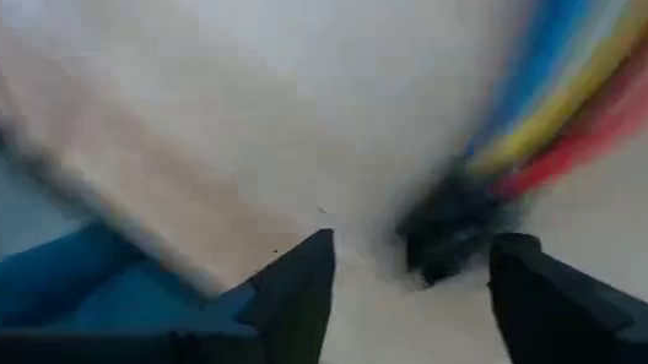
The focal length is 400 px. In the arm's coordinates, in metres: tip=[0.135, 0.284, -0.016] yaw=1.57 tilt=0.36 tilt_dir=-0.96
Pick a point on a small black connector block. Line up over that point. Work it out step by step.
Small black connector block: at (447, 228)
Going straight down, the gripper lands at: (415, 248)
Gap right in the picture ≈ 0.008 m
Gap up in the picture ≈ 0.009 m
Picture right, in the arm's axes = (cos(yaw), sin(yaw)) = (cos(1.57), sin(1.57)) = (0.001, 1.000)
Picture up, in the arm's axes = (-sin(yaw), cos(yaw)) = (-1.000, 0.001)
Move = gap right * picture right + gap up * picture up = 0.008 * (0.001, 1.000) + 0.009 * (-1.000, 0.001) = (-0.009, 0.008) m
New position = tip + move = (0.135, 0.284) + (-0.009, 0.008) = (0.126, 0.292) m
Length of the move = sqrt((-0.009)^2 + 0.008^2) = 0.012 m
Lined up to begin with (within 0.02 m)? 0.012 < 0.02, so yes
